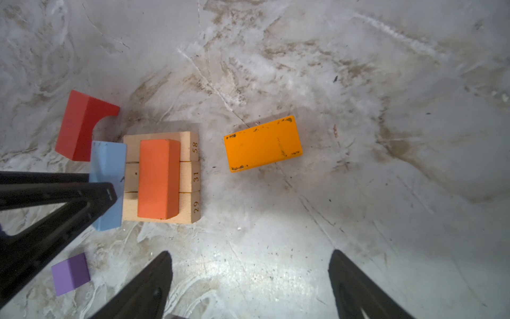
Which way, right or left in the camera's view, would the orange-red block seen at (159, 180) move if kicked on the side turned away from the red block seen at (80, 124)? left
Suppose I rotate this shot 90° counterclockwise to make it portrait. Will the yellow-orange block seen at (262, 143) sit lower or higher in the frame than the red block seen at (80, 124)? higher
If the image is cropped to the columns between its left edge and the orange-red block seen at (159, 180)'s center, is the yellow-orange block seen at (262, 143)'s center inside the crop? no
